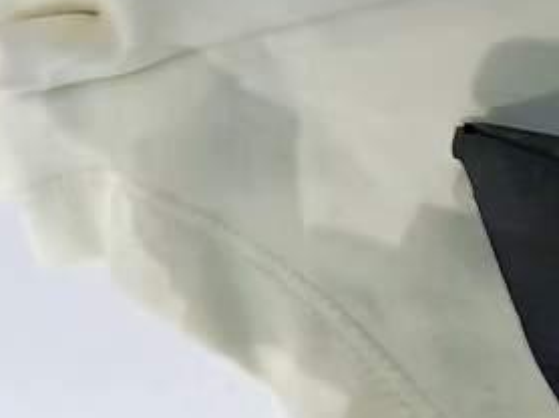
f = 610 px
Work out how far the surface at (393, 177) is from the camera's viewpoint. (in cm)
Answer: 10.4 cm.
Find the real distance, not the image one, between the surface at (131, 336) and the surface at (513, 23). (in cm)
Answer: 9.7 cm
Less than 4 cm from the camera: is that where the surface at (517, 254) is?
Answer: No.
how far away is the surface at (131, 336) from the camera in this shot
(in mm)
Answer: Its depth is about 134 mm.
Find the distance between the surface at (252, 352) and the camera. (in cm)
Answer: 11.4 cm, roughly.
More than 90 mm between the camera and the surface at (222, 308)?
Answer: Yes.
